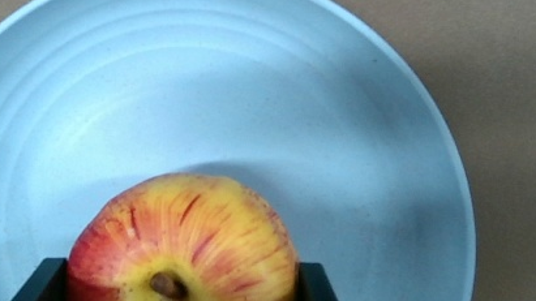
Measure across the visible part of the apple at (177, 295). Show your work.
Real size ~ 6.3 cm
Endpoints: (67, 295), (294, 295)
Apparent size = 294 - 67 = 227 px
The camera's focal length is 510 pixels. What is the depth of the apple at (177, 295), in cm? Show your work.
Distance = focal length * real size / apparent size = 510 * 6.3 / 227 = 14.2 cm
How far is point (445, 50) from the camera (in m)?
0.19
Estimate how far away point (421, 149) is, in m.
0.17
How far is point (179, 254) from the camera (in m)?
0.13
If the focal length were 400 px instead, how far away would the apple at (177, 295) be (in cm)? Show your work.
Distance = focal length * real size / apparent size = 400 * 6.3 / 227 = 11.1 cm
